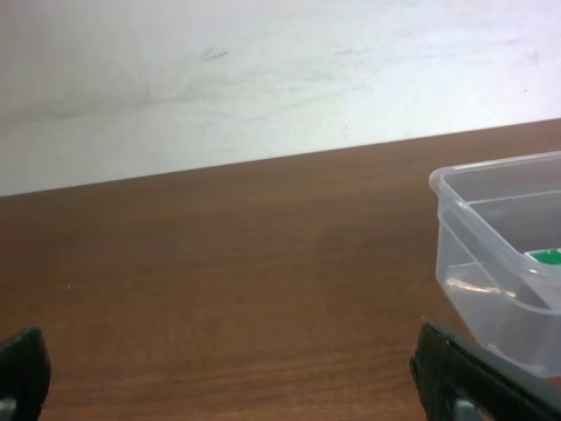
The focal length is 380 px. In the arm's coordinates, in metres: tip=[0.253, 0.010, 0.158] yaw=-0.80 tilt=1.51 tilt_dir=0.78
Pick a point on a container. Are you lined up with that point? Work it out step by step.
Container: at (523, 205)
Going straight down, the gripper lands: below the picture
Offset right in the picture ≈ 0.222 m
Offset up in the picture ≈ 0.201 m
Picture right, in the arm's axes = (cos(yaw), sin(yaw)) = (cos(-0.80), sin(-0.80)) = (0.697, -0.717)
Picture up, in the arm's axes = (-sin(yaw), cos(yaw)) = (0.717, 0.697)
Move = offset right × picture right + offset up × picture up = 0.222 × (0.697, -0.717) + 0.201 × (0.717, 0.697) = (0.299, -0.019) m
New position = tip + move = (0.253, 0.010) + (0.299, -0.019) = (0.552, -0.009) m
Distance to move = √(0.299² + (-0.019)²) = 0.300 m
Lined up (within 0.02 m)? 0.300 ≥ 0.02, so no
